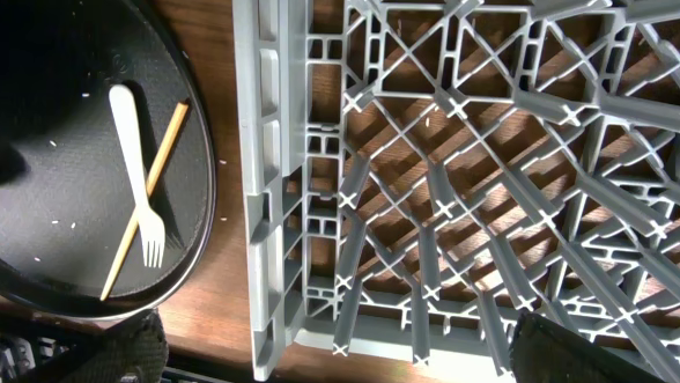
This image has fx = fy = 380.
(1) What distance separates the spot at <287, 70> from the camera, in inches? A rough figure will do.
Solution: roughly 9 inches
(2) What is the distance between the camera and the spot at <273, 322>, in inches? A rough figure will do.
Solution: roughly 11 inches
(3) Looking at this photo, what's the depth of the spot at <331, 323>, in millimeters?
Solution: roughly 335 millimeters
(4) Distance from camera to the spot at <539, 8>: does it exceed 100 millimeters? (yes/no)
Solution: yes
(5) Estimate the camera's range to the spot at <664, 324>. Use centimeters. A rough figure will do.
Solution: roughly 30 centimeters
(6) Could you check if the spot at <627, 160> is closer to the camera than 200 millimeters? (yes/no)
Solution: no
